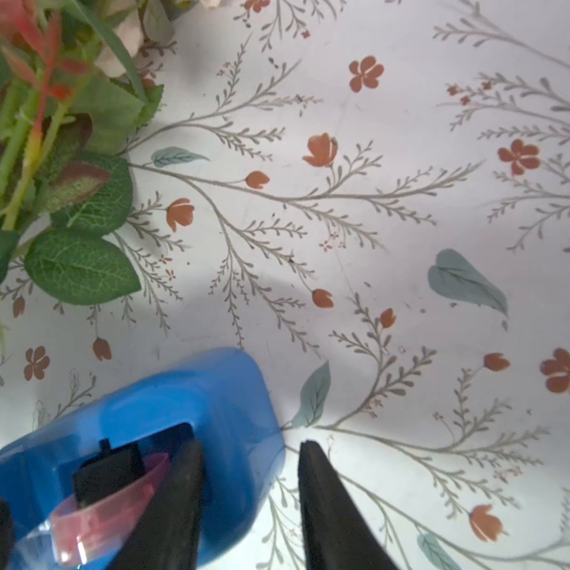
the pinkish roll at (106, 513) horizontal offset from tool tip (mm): left by 38
